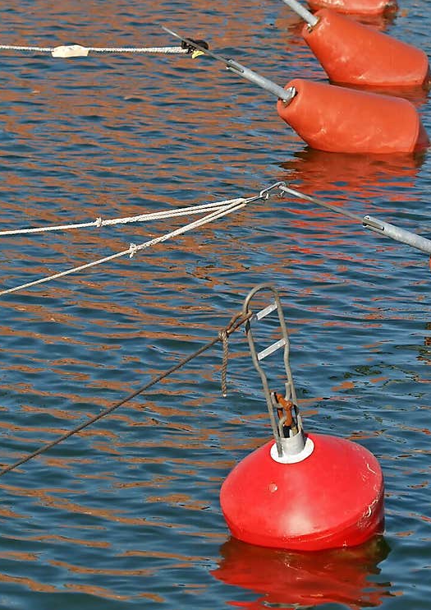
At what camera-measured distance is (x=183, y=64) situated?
26.9m

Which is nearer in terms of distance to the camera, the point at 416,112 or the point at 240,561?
the point at 240,561

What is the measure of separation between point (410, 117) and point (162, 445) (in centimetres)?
911

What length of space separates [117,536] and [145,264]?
20.1 feet

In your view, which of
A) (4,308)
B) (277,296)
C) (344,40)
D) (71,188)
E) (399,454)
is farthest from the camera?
(344,40)

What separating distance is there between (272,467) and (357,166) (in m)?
9.87

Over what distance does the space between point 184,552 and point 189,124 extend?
1140 cm

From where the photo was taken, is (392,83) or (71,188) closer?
(71,188)

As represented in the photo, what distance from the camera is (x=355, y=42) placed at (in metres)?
25.4

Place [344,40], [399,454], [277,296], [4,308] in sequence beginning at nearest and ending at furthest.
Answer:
[277,296] → [399,454] → [4,308] → [344,40]

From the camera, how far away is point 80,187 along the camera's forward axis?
70.0ft

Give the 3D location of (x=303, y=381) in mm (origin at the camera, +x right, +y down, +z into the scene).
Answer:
(812, 709, 16278)

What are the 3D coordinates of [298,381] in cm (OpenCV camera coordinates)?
(77, 71, 1626)

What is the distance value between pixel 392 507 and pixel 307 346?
322cm

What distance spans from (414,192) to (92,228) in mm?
4151

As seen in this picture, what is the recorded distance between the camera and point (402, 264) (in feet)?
63.6

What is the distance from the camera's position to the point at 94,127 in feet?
77.6

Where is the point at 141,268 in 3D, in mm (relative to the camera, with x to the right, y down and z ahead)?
(-806, -399, 19151)

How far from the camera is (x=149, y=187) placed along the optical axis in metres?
21.4

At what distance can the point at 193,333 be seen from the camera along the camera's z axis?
56.9 ft

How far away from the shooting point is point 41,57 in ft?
87.9

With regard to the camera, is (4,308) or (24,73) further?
(24,73)

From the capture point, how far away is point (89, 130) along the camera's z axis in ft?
77.2
